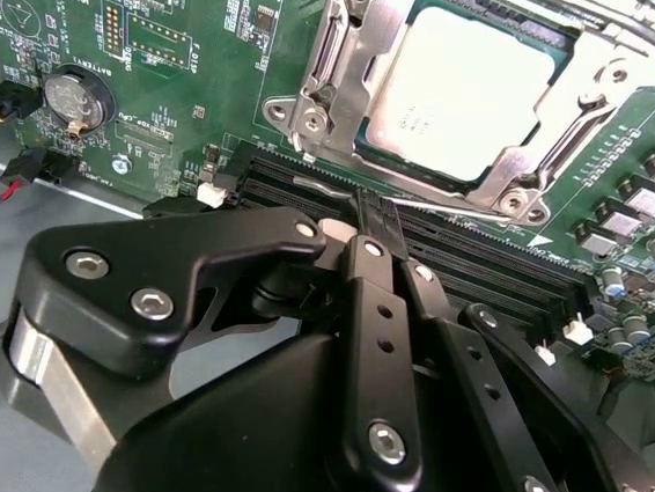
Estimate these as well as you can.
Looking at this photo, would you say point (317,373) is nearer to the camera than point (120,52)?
yes
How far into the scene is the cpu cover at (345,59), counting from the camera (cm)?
12.5 cm or so.
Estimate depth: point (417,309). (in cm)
It's 11.4 cm away.
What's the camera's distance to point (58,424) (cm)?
Point (58,424) sits about 7.7 cm away.
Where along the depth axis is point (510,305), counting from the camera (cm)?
The camera is 18.4 cm from point (510,305).
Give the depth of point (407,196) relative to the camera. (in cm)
16.0 cm, roughly.
